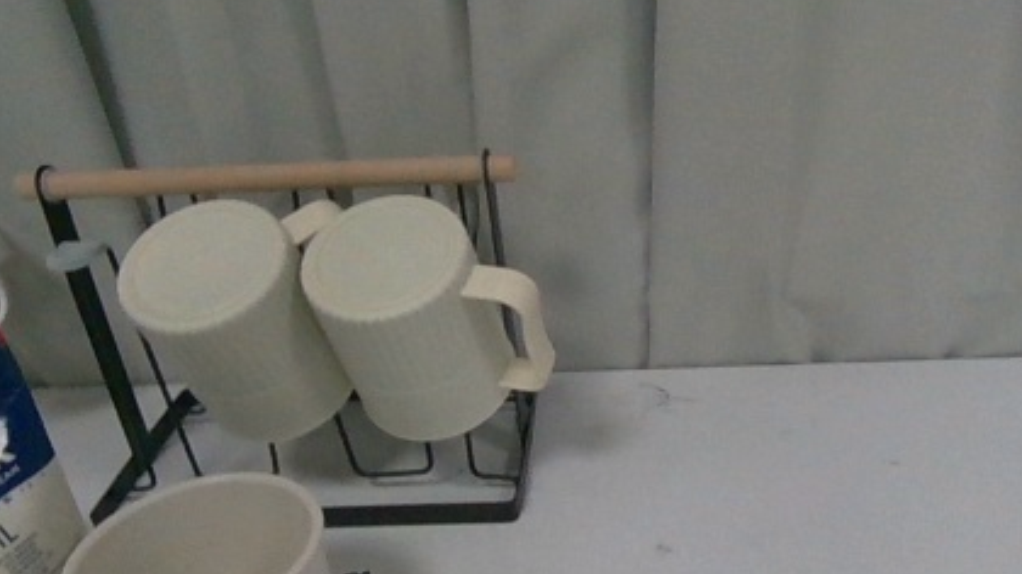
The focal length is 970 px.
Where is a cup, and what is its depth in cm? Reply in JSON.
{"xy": [210, 278], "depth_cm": 41.9}
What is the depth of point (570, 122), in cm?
53.2
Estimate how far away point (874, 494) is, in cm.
52.9
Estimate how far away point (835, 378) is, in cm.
63.5
